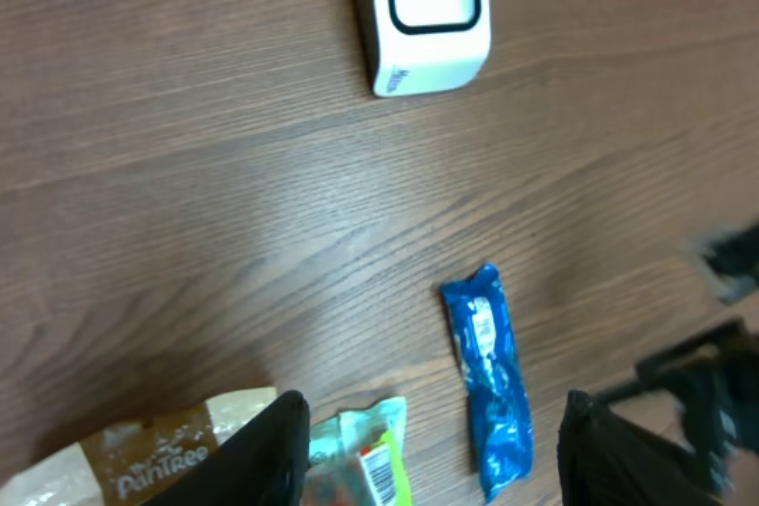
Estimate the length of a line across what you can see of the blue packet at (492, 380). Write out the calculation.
True size ≈ 4.6 cm
Opposite edges: (467, 386), (520, 375)
Size in the image = √((520 - 467)² + (386 - 375)²) = 54 px
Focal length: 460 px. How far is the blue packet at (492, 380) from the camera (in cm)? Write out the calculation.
Distance from the camera = focal length · true size / size in the image = 460 · 4.6 / 54 = 39.2 cm
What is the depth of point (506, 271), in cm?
41.5
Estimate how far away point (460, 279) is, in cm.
40.1
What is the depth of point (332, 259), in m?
0.37
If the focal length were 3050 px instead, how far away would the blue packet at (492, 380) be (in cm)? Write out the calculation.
Distance from the camera = focal length · true size / size in the image = 3050 · 4.6 / 54 = 259.8 cm
